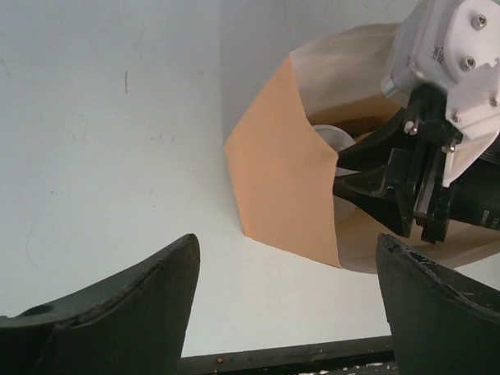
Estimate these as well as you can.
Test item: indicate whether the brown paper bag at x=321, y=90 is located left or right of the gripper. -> Right.
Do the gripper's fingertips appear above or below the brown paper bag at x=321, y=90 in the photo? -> Below.
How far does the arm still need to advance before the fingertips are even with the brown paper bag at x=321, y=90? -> 6.9in.
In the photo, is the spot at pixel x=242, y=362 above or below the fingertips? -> Below.
